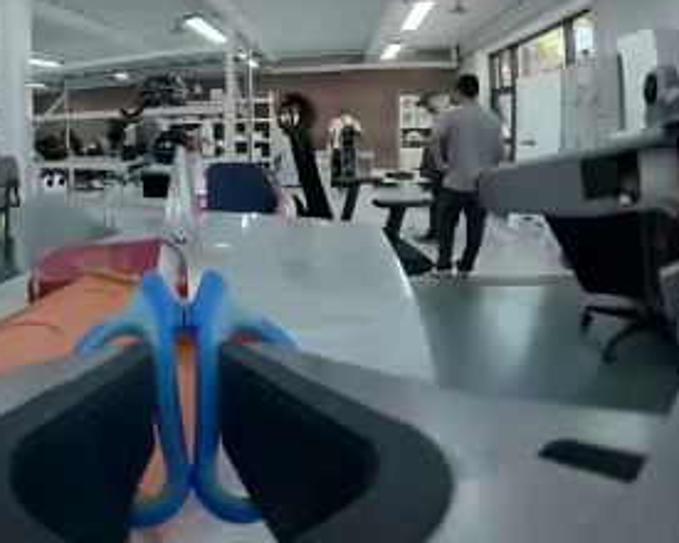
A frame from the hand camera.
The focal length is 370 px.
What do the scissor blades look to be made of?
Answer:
Shiny metal, likely steel
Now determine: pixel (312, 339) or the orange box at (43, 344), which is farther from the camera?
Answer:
pixel (312, 339)
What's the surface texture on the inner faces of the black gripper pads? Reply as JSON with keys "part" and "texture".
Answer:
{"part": "gripper pads", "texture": "ridged"}
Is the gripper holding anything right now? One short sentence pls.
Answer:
Yes, it has a pair of scissors by the blue handles.
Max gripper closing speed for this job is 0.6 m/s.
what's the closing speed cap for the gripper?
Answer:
0.6 m/s
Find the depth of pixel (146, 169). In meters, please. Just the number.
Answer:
2.381
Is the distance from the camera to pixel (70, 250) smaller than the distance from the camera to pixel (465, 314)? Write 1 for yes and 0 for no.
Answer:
1
